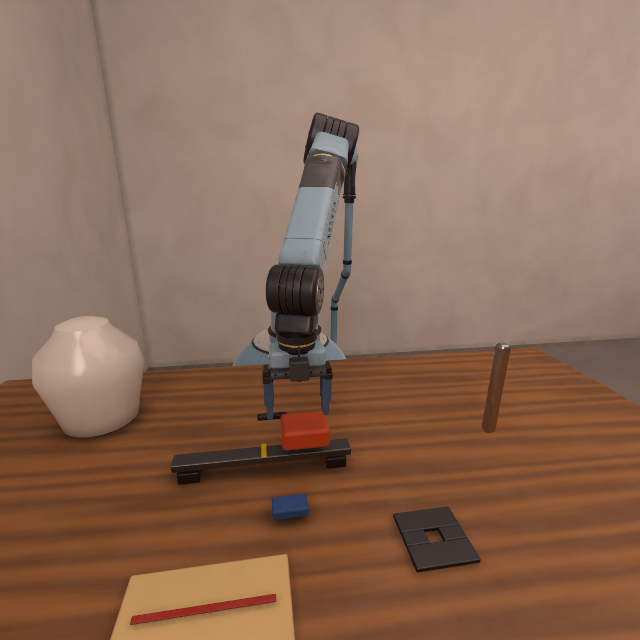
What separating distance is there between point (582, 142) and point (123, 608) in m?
3.720

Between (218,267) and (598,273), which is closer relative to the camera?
(218,267)

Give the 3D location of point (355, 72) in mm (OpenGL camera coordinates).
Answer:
(235, 1636, -2465)

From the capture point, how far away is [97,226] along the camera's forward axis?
2092 mm

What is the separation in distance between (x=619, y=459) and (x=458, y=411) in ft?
1.055

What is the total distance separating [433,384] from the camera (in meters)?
1.062

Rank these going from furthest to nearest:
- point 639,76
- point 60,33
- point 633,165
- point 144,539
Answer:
1. point 633,165
2. point 639,76
3. point 60,33
4. point 144,539

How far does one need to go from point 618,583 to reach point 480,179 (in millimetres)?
2833

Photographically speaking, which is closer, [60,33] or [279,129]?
[60,33]

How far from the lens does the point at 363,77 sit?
2482 millimetres

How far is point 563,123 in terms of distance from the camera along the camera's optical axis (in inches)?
109.99

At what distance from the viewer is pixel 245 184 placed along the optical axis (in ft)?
8.459

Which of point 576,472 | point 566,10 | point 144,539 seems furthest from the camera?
point 566,10

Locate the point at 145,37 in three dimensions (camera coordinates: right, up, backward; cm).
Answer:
(-104.3, 168.8, -222.9)

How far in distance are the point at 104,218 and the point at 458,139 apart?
2.438m

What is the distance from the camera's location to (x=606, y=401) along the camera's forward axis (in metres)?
0.981

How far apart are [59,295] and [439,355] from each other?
1634 millimetres

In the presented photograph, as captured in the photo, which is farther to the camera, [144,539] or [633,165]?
[633,165]

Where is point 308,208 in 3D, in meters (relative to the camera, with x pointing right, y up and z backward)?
(-0.020, 0.197, -0.658)

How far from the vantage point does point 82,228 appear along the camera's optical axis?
1.912 meters

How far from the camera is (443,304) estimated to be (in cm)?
312.1

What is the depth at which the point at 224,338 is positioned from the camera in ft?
9.552

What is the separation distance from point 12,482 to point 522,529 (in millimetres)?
907
